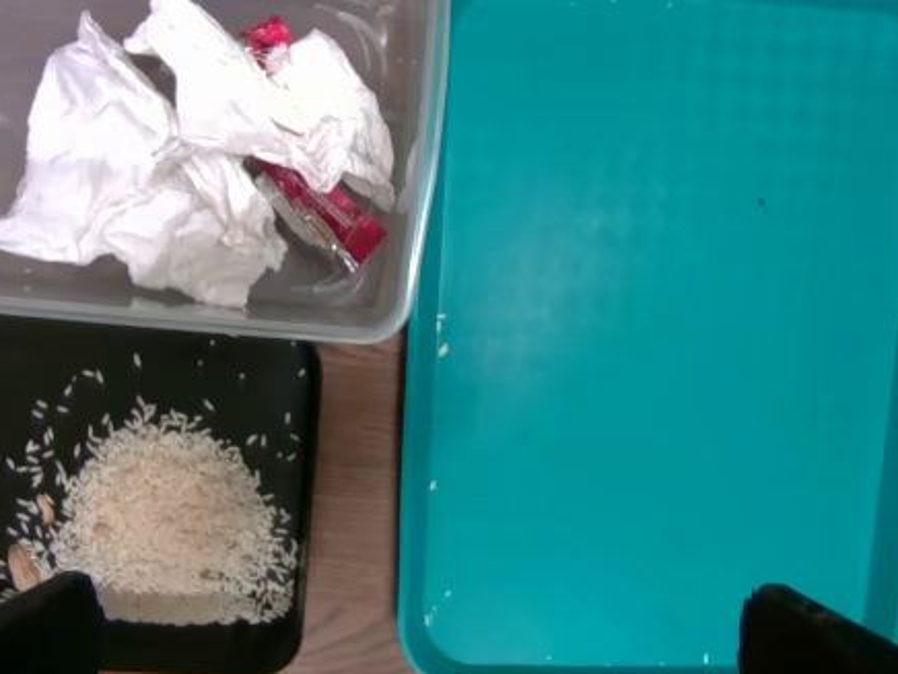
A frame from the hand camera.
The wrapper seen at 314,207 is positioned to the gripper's left.
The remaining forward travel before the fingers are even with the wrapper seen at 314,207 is 25.8 cm.
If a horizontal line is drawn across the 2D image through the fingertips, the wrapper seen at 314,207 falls above it.
